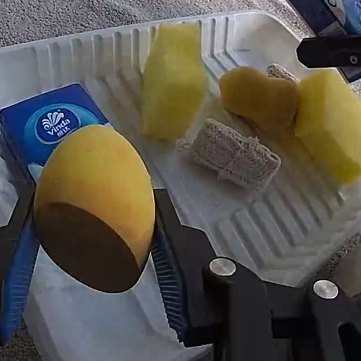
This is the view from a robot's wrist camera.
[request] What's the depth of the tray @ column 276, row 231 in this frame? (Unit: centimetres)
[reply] 21.4
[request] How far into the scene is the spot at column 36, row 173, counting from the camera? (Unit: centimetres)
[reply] 15.5
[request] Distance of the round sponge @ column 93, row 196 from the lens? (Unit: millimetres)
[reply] 93
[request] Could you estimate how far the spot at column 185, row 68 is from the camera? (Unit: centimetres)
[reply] 18.4
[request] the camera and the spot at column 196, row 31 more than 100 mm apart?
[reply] Yes
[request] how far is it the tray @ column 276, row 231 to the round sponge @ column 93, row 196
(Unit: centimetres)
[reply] 15.1
